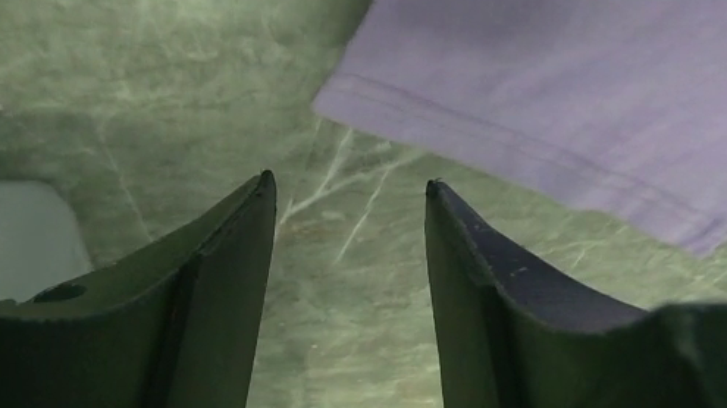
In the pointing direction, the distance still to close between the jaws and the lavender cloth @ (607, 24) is 57 millimeters.
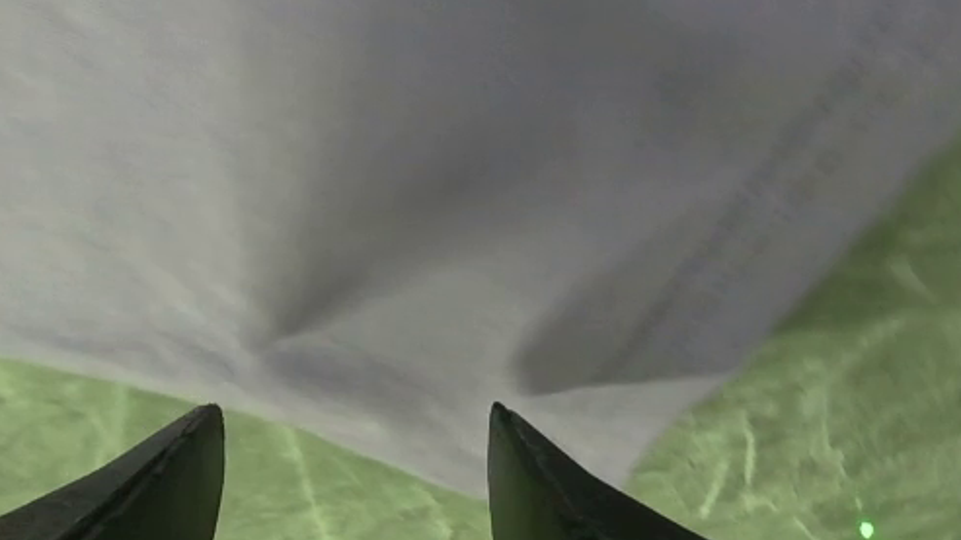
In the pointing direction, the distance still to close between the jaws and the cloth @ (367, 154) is 19 millimeters.
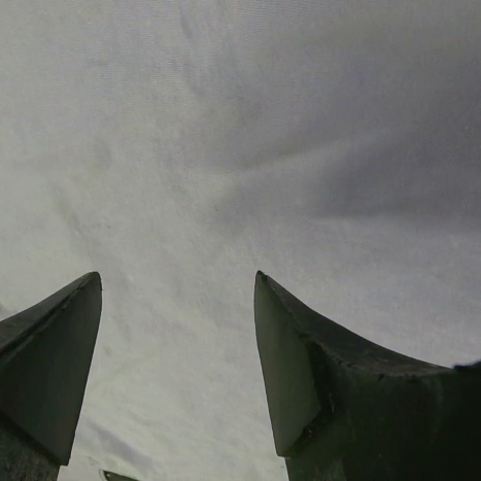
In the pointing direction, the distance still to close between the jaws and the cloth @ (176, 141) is 64 millimeters.
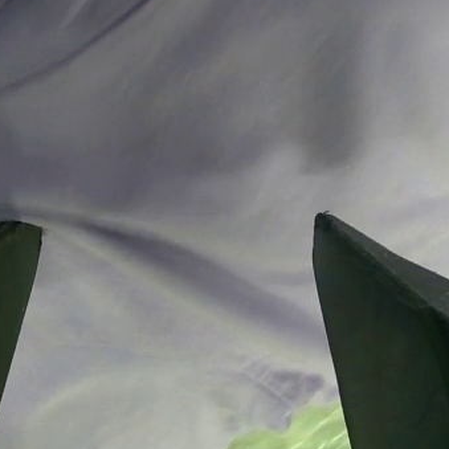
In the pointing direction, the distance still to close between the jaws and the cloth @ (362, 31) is 31 millimeters.
